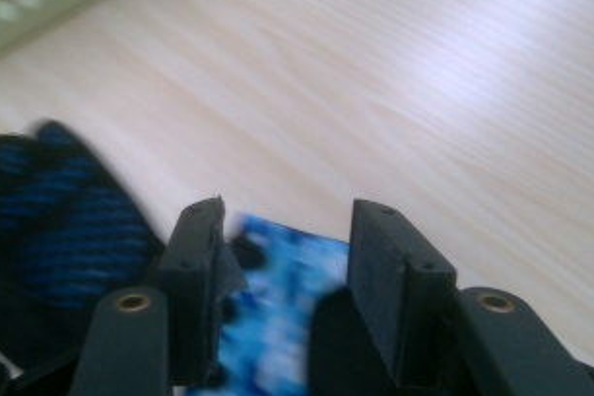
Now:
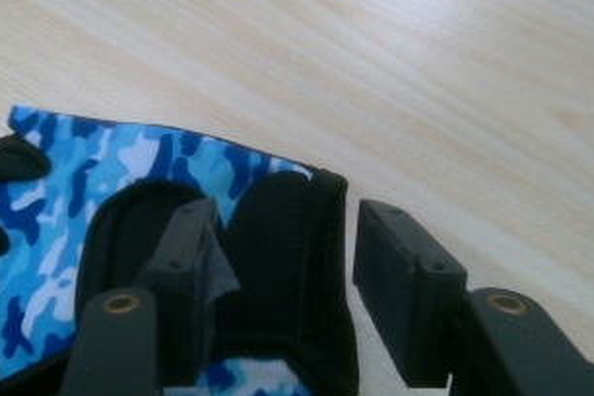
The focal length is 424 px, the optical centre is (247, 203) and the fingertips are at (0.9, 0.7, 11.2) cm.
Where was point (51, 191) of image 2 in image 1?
[274, 283]
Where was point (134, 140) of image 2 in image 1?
[335, 255]
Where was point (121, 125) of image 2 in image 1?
[323, 240]
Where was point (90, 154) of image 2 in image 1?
[299, 258]
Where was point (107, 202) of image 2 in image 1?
[320, 301]
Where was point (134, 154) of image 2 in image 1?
[335, 266]
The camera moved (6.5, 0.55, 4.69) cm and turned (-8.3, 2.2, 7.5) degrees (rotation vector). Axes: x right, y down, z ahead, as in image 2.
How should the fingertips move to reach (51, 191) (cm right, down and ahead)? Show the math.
Same point in image 1: (274, 283)
Lens distortion: small
Corrected for the turn = (274, 283) rotated by (8.3, -2.2, -7.5) degrees = (263, 218)
Parallax in x = 263 - 51 = 212 px
Pixels from centre = 263 - 247 = 16 px
Depth = (focal length · move right - pixels from centre · move ahead) / parallax = (424 · 6.5 - 16 · 4.69) / 212 = (2756 - 75.04) / 212 = 2680.96 / 212 = 12.6 cm
Right of the camera = (x - centre x) · depth / focal length = (51 - 247) · 12.6 / 424 = -5.8 cm
Down from the camera = (y - centre y) · depth / focal length = (191 - 203) · 12.6 / 424 = -0.4 cm
Offset = (right, down, depth) - fingertips = (-5.8, -0.4, 12.6) - (0.9, 0.7, 11.2) = (-6.7, -1.1, 1.4) cm
Would closing now pinch that exact spot? no
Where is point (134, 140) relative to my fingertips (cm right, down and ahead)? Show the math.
Same point in image 1: (335, 255)
Lens distortion: small
Corrected for the turn = (335, 255) rotated by (8.3, -2.2, -7.5) degrees = (320, 183)
Parallax in x = 320 - 134 = 186 px
Pixels from centre = 320 - 247 = 73 px
Depth = (focal length · move right - pixels from centre · move ahead) / parallax = (424 · 6.5 - 73 · 4.69) / 186 = (2756 - 342.37) / 186 = 2413.63 / 186 = 13.0 cm
Right of the camera = (x - centre x) · depth / focal length = (134 - 247) · 13.0 / 424 = -3.5 cm
Down from the camera = (y - centre y) · depth / focal length = (140 - 203) · 13.0 / 424 = -1.9 cm
Offset = (right, down, depth) - fingertips = (-3.5, -1.9, 13.0) - (0.9, 0.7, 11.2) = (-4.4, -2.6, 1.8) cm
Would closing now pinch that exact spot? no
